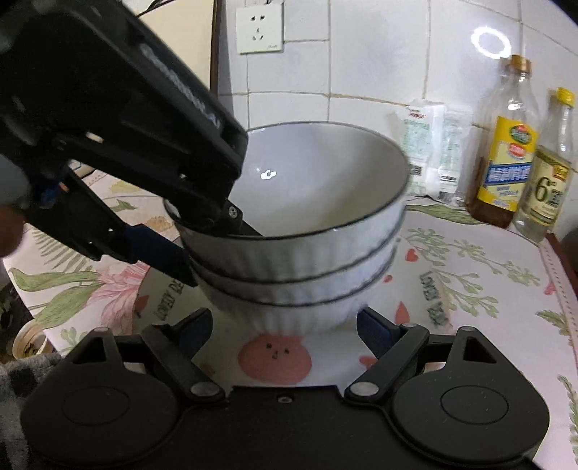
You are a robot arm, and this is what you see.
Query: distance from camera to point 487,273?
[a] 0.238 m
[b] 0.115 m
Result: a
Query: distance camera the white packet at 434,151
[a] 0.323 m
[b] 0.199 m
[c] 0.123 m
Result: a
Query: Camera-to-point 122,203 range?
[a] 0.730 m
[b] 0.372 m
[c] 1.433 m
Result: b
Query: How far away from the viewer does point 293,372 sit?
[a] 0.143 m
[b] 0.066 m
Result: a
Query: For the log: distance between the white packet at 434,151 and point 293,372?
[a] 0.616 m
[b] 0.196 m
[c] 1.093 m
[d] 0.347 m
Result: d
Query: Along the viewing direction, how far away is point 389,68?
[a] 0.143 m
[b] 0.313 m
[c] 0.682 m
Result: b
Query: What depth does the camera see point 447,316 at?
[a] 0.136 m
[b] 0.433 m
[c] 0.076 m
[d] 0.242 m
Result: a
